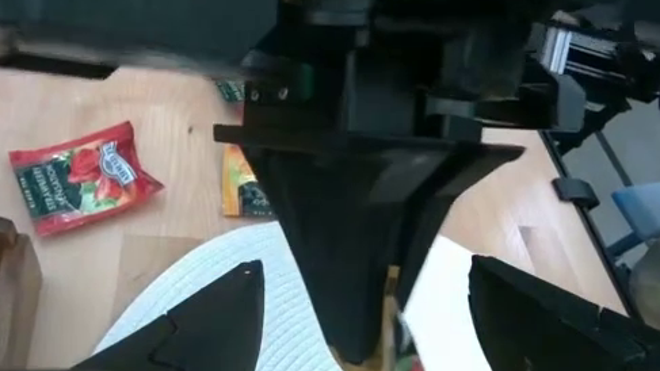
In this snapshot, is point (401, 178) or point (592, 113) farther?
point (592, 113)

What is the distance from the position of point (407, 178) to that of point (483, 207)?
312 mm

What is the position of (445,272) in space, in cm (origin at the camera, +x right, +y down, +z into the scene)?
(8.8, 6.7, 33.7)

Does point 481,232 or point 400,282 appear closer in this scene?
point 400,282

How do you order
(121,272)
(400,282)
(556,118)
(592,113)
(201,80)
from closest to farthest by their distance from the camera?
1. (400,282)
2. (556,118)
3. (121,272)
4. (201,80)
5. (592,113)

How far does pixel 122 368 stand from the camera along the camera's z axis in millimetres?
56

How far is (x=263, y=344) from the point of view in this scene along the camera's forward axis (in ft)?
0.843

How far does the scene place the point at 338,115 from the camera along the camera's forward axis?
0.090 m

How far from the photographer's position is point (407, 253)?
0.402ft

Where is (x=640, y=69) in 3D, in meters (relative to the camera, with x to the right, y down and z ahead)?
(0.437, -0.163, 0.622)

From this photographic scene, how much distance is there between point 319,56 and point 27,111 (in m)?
0.280

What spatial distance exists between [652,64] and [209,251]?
0.669 meters

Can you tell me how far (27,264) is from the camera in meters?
0.201

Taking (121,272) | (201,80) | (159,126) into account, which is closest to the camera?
(121,272)

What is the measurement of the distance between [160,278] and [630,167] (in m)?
2.589

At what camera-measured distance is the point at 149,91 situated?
0.334m

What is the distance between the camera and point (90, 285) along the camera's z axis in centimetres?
24.2

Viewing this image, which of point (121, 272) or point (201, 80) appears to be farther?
point (201, 80)

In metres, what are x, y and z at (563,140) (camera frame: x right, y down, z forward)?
(0.359, -0.070, 0.679)

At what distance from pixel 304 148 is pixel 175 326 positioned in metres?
0.047

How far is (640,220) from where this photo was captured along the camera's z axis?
29.70 inches

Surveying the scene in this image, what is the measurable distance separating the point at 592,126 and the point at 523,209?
353 mm

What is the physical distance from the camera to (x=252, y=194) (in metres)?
0.312
